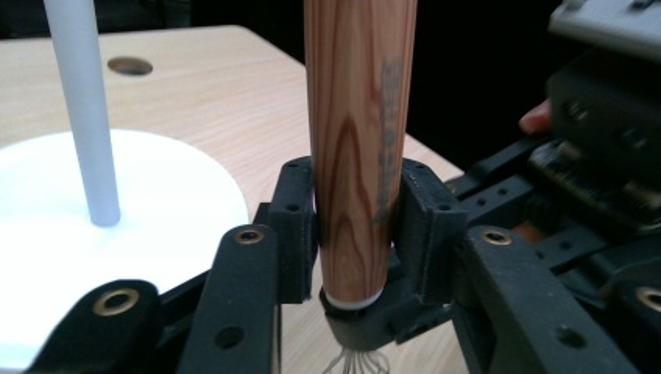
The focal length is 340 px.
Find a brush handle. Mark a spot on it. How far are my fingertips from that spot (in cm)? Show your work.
Where the fingertips would meet: at (360, 193), depth ≈ 11.2 cm
Brush handle: at (359, 30), depth ≈ 7.0 cm
Forward = object depth − fingertip depth = 7.0 − 11.2 = -4.2 cm
Right of the fingertips ≈ -0.4 cm
Down from the fingertips ≈ -3.5 cm
Total distance = √(forward² + right² + down²) = √((-4.2)² + (-0.4)² + (-3.5)²) = 5.5 cm
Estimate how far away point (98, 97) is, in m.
0.185
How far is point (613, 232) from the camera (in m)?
0.107
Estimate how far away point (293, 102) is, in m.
0.473
